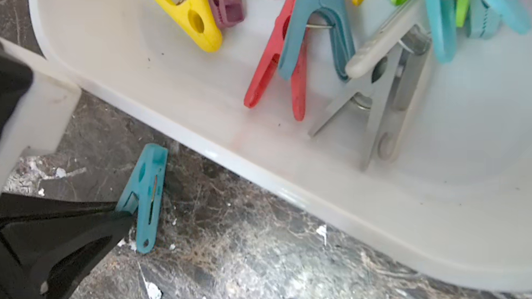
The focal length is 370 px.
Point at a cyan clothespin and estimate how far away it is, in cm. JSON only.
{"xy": [141, 196], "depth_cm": 20.8}
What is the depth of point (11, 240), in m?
0.15
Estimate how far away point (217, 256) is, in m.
0.20
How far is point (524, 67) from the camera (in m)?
0.15
